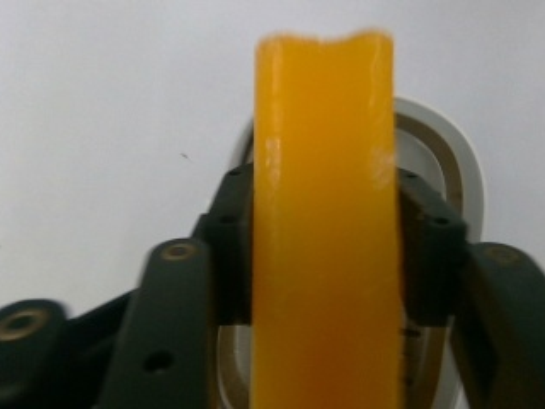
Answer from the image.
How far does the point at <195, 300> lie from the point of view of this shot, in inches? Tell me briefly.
2.5 inches from the camera.
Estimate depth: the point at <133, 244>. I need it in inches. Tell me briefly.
Roughly 7.0 inches from the viewpoint.
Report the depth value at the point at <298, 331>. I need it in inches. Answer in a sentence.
It's roughly 2.9 inches from the lens.
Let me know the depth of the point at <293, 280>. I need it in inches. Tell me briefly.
Somewhere near 3.0 inches.
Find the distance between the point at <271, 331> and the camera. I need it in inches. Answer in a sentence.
I'd estimate 3.0 inches.
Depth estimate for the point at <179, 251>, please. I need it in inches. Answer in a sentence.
I'd say 3.1 inches.
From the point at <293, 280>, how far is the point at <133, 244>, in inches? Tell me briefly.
Close to 4.9 inches.
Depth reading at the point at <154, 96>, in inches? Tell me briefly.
Depth: 7.3 inches.
